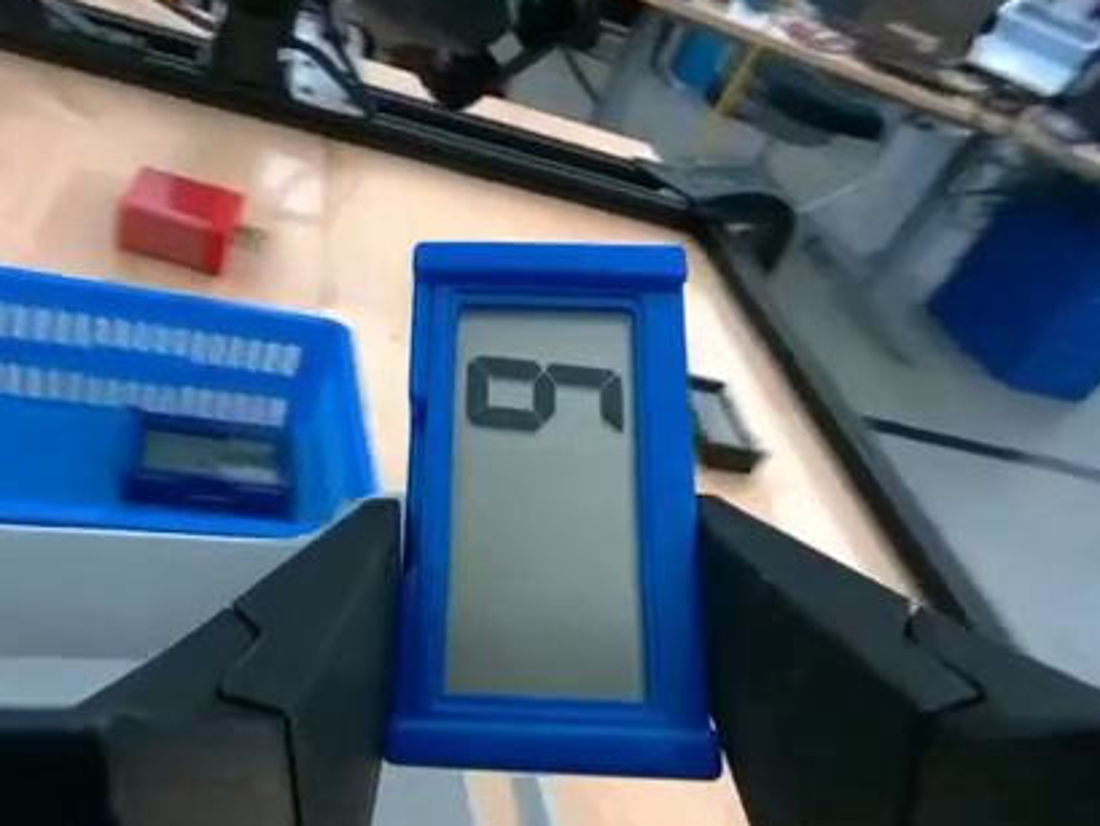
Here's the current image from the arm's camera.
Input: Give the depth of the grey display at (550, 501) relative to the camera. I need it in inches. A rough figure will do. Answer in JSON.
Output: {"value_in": 4}
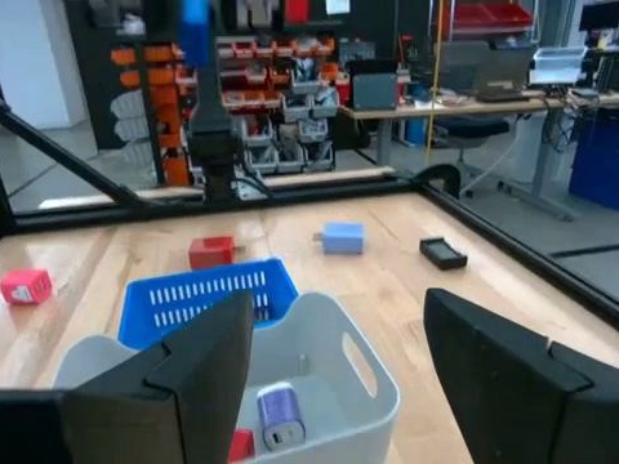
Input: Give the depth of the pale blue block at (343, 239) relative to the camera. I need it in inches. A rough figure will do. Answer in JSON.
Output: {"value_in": 22}
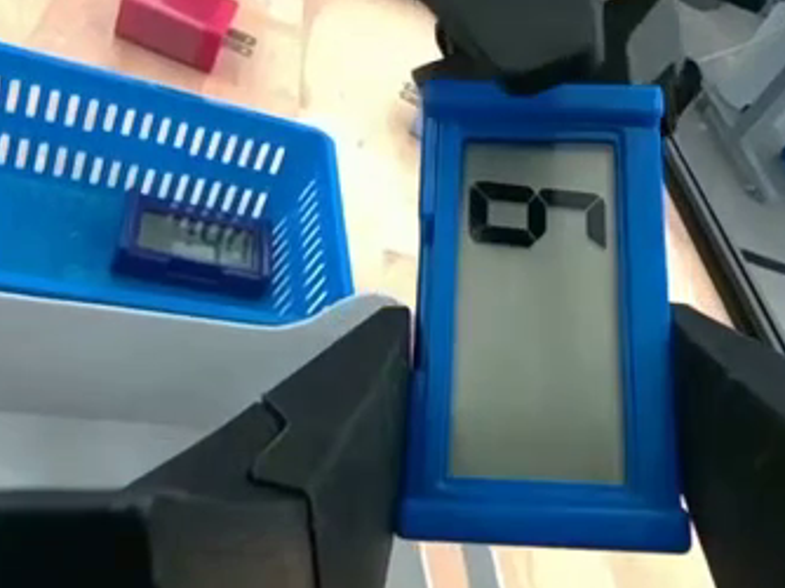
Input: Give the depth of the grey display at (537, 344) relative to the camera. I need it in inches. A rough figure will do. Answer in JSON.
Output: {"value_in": 4}
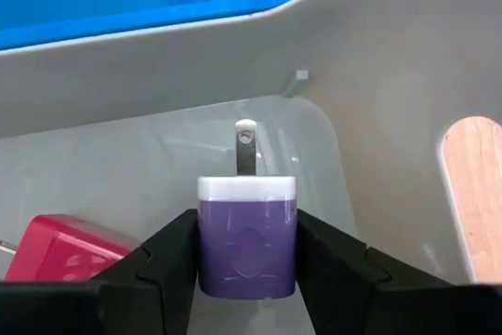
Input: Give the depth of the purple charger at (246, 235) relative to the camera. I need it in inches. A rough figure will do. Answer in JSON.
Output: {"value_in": 3}
